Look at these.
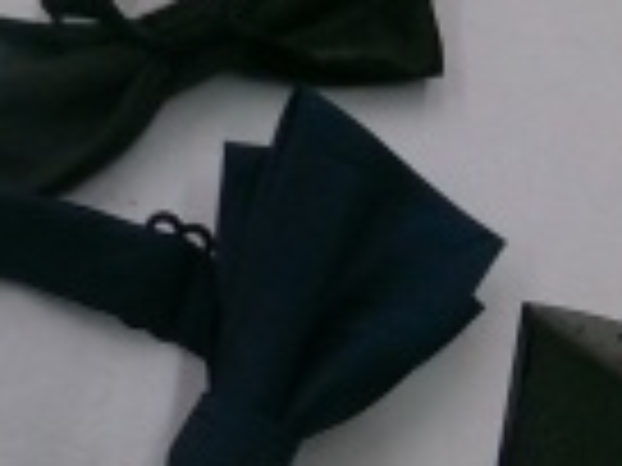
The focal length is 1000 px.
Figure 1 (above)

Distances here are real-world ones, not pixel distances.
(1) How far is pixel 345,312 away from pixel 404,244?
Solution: Going straight from pixel 345,312 to pixel 404,244 covers 17 mm.
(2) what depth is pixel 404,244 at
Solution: Measured from the camera, pixel 404,244 is 179 mm away.
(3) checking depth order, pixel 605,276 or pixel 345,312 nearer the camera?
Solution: Of pixel 605,276 and pixel 345,312, the shallower in depth is pixel 345,312.
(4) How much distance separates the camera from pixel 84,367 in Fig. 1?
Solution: The distance from the camera to pixel 84,367 in Fig. 1 is 174 mm.
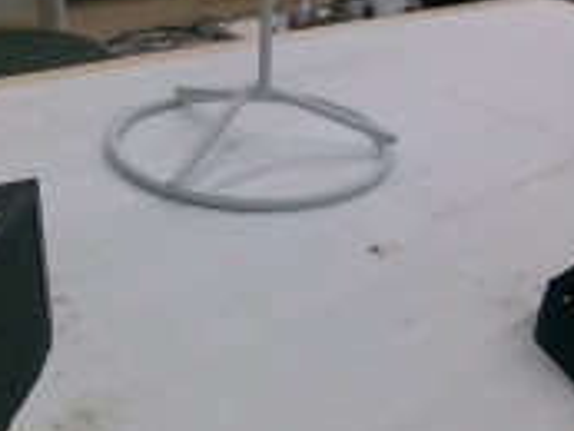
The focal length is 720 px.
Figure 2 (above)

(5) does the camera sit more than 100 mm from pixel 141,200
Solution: yes
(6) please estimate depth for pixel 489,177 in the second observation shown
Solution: Pixel 489,177 in the second observation shown sits 336 mm from the camera.
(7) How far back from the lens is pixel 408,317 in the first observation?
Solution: Pixel 408,317 in the first observation has a depth from the camera of 173 mm.
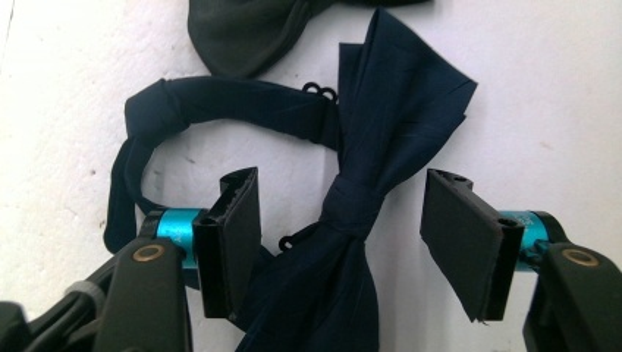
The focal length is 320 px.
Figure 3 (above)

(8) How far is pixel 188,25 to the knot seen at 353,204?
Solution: The straight-line distance between pixel 188,25 and the knot seen at 353,204 is 90 mm.
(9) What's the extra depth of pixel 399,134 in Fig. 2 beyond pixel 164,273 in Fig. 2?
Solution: From the viewpoint, pixel 399,134 in Fig. 2 is farther than pixel 164,273 in Fig. 2 by approximately 126 mm.
